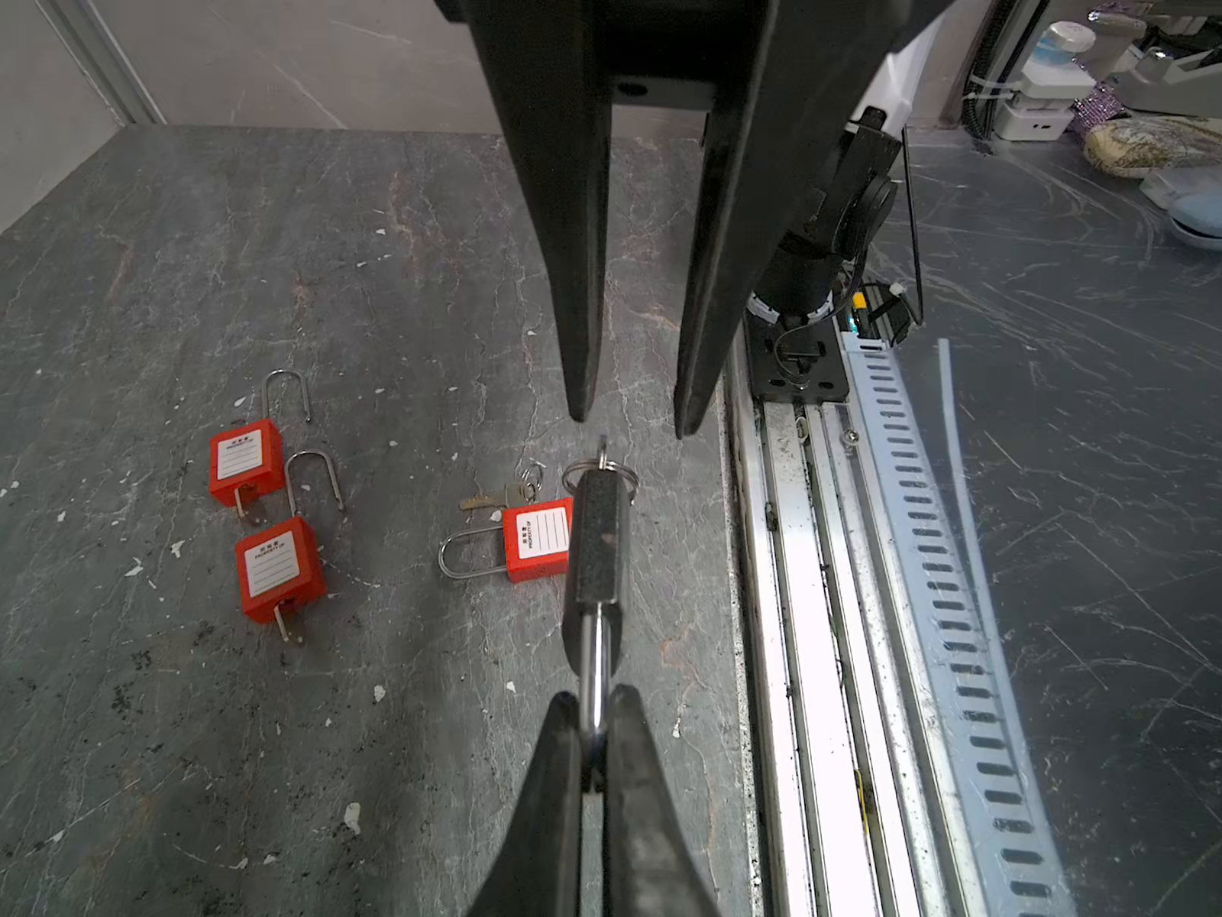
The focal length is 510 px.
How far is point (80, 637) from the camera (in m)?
0.298
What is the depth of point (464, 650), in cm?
29.2
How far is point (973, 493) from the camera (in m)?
0.338
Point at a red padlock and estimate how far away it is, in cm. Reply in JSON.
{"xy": [538, 526], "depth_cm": 31.0}
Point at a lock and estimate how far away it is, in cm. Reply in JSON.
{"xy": [247, 472], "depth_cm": 33.4}
